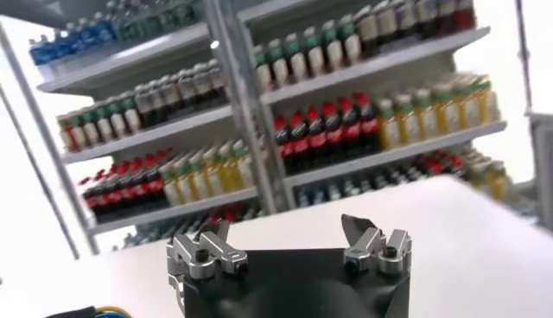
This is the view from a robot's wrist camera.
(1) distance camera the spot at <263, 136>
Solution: It's about 1165 mm away.
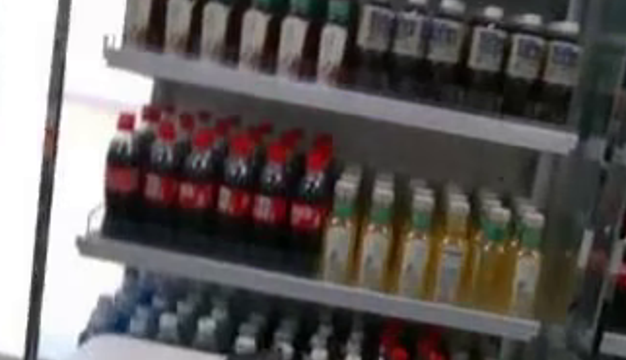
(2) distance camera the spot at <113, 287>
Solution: It's about 1925 mm away.
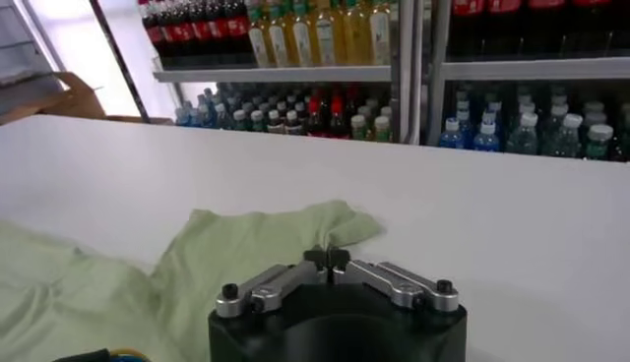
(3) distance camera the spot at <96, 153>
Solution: It's about 454 mm away.
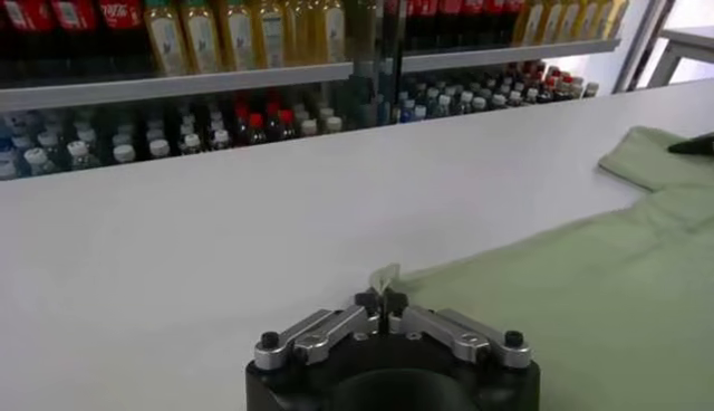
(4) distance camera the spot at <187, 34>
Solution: It's about 751 mm away.
